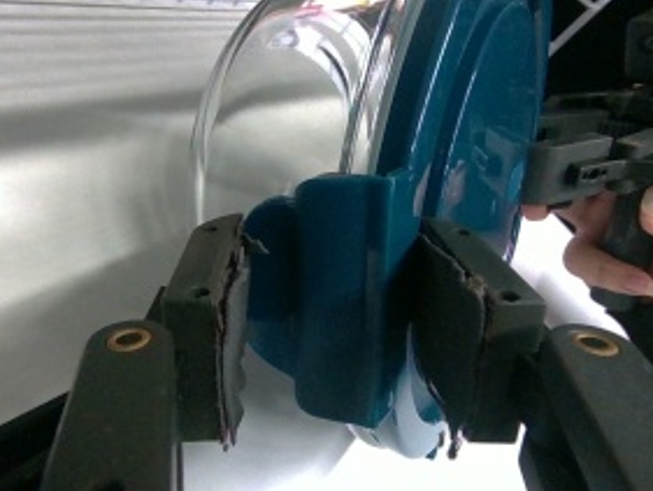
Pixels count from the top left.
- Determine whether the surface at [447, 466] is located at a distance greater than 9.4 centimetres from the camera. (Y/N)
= Y.
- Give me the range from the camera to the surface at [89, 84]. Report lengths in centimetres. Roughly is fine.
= 19
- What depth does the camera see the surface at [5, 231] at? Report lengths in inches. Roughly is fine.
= 5
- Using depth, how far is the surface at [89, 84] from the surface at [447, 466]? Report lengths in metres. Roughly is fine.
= 0.21
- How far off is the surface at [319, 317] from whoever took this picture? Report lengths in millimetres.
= 101
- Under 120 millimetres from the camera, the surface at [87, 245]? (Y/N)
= N.
